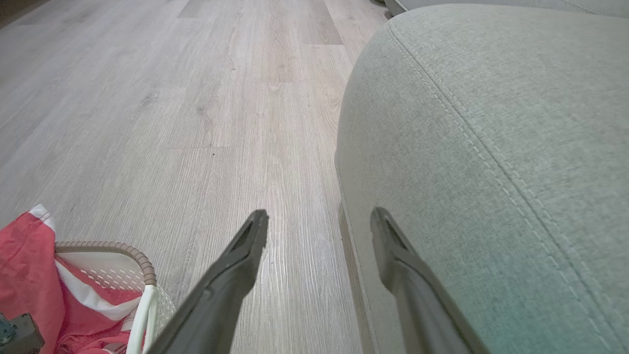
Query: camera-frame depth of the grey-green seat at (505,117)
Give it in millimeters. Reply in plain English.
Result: In camera coordinates, the grey-green seat at (505,117) has a depth of 160 mm.
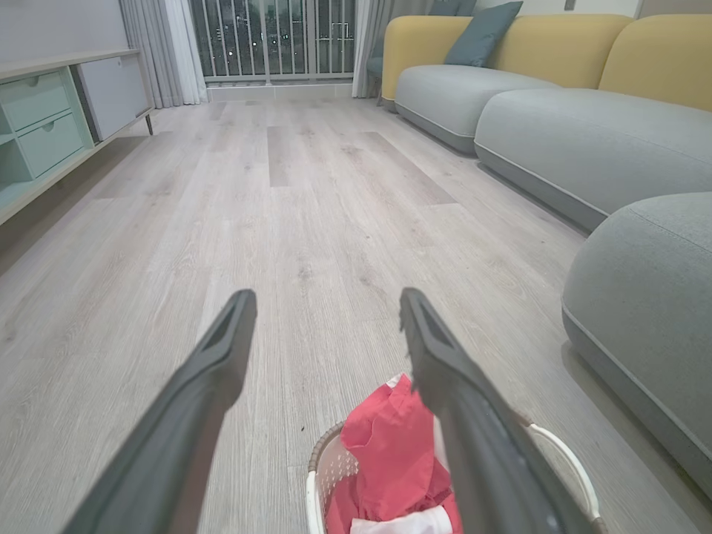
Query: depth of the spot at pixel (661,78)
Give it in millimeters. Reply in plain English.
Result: In camera coordinates, the spot at pixel (661,78) has a depth of 1507 mm.
